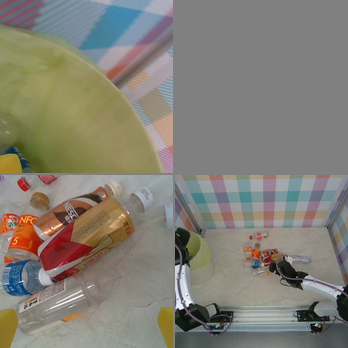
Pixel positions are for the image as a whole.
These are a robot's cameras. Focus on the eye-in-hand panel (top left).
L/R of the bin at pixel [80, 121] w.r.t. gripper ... Left.
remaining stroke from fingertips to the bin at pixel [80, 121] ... 138 mm.
